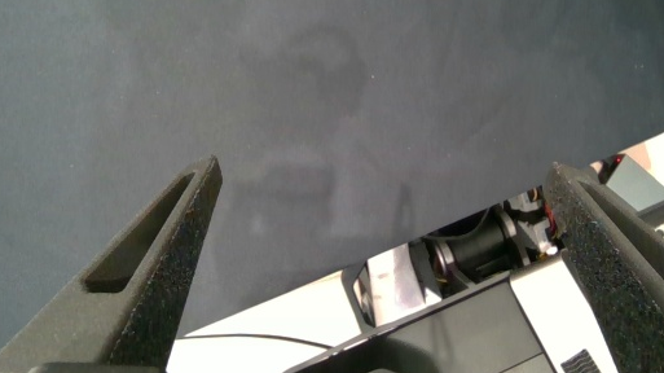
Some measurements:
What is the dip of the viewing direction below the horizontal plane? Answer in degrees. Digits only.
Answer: 82
